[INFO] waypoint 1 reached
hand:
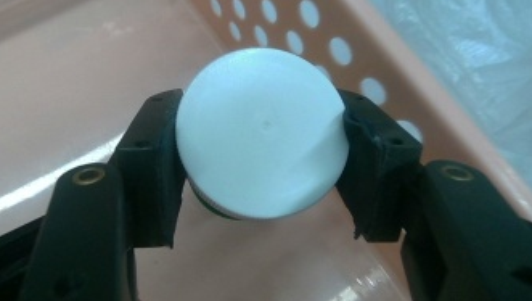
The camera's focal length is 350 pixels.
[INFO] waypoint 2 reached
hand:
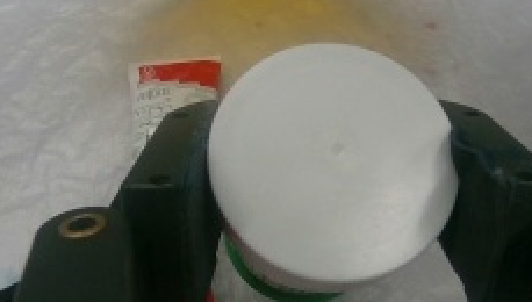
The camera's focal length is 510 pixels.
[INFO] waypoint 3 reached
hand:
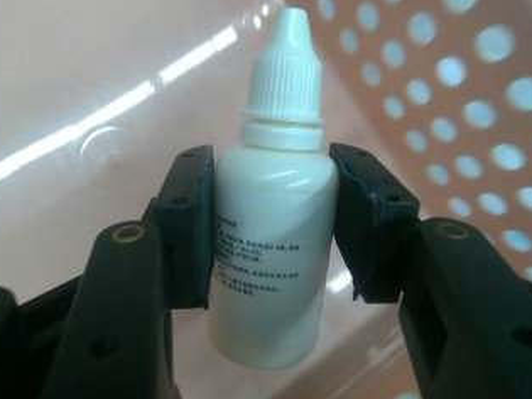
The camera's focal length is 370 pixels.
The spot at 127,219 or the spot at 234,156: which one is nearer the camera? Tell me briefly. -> the spot at 234,156
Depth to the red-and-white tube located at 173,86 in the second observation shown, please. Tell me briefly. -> Roughly 17.6 centimeters from the viewpoint.
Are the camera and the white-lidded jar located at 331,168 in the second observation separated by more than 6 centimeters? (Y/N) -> Y
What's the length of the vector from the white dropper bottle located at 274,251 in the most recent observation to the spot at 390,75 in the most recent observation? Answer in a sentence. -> I get 7.8 centimeters.
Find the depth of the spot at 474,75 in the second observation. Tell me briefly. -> Approximately 19.7 centimeters.
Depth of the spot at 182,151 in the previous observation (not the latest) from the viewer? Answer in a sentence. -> It's roughly 7.3 centimeters from the lens.
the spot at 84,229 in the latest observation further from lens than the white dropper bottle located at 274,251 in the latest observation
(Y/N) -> Y
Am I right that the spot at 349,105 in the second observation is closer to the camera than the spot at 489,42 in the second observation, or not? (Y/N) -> Y
